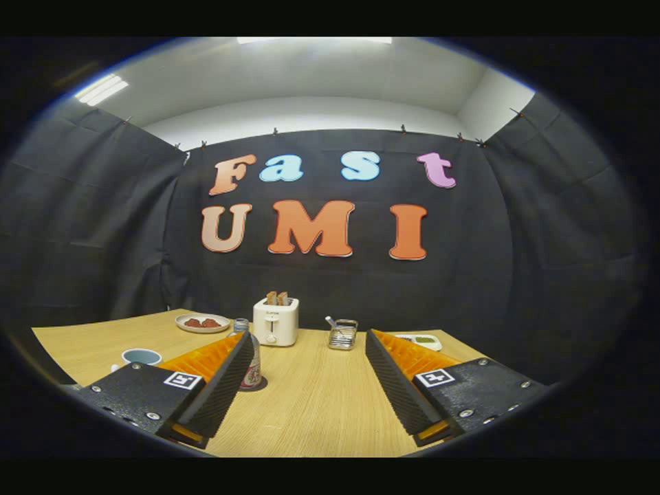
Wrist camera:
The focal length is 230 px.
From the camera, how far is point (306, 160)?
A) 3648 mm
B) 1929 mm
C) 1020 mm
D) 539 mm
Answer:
C
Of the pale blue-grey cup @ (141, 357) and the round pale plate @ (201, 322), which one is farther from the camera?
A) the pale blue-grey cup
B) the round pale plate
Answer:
B
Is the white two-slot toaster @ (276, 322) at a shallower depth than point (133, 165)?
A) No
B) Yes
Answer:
B
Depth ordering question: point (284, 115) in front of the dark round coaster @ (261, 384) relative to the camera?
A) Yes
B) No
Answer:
B
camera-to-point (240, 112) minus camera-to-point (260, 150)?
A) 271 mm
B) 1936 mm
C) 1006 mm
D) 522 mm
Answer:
A
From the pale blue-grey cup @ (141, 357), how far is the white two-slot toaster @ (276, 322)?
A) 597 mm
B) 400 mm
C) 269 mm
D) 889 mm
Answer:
B
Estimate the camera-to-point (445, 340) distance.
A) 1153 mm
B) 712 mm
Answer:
B
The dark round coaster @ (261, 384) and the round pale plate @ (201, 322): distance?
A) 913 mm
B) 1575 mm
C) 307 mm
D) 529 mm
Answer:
D
